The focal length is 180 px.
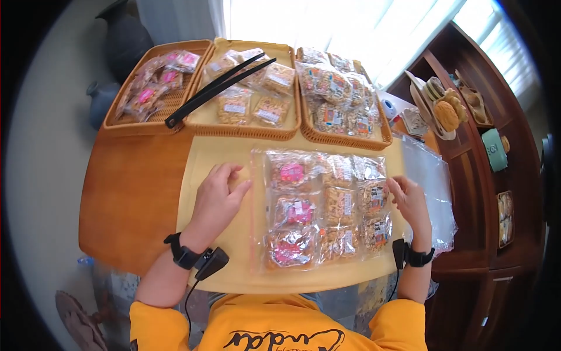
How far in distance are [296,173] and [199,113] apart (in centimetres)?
25.1

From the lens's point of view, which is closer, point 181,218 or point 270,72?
point 181,218

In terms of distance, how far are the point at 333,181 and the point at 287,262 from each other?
0.593ft

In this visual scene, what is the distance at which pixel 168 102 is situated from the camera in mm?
352

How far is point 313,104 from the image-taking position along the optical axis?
0.392 meters

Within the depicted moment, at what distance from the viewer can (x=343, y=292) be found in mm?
947

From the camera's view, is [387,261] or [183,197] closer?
[183,197]

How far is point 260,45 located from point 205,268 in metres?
0.578

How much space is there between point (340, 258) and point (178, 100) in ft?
1.683

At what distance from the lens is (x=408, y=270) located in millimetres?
268

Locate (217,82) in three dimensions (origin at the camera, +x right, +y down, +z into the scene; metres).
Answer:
(-0.133, -0.203, 0.323)

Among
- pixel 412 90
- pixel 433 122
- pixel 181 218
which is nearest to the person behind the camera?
pixel 181 218

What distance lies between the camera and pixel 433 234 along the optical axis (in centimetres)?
37.9

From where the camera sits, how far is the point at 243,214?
1.061ft

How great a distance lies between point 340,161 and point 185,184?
1.031 ft

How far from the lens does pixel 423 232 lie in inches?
9.94

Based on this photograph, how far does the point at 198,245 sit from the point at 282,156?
22.1cm

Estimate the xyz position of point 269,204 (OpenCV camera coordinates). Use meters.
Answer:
(-0.019, 0.046, 0.324)

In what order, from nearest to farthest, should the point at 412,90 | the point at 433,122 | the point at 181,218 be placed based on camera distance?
the point at 181,218, the point at 433,122, the point at 412,90

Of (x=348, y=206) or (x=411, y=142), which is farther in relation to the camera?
(x=411, y=142)

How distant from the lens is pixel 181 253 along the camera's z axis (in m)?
0.211

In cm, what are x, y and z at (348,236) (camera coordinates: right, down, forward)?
(13.2, 11.0, 32.0)

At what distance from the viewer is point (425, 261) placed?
0.245 m
